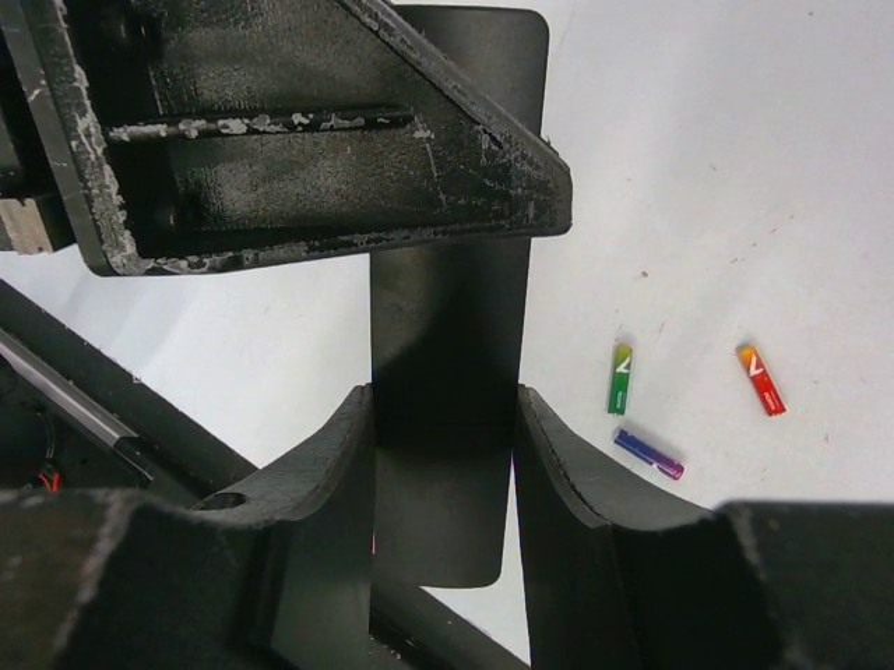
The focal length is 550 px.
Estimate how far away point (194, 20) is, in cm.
9.1
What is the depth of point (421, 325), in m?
0.133
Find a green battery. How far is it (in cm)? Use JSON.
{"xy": [622, 362], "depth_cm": 34.3}
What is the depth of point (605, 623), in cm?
6.3
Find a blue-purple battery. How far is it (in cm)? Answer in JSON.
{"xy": [625, 440], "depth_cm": 33.5}
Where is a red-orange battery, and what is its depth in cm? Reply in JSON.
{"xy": [749, 356], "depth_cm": 33.0}
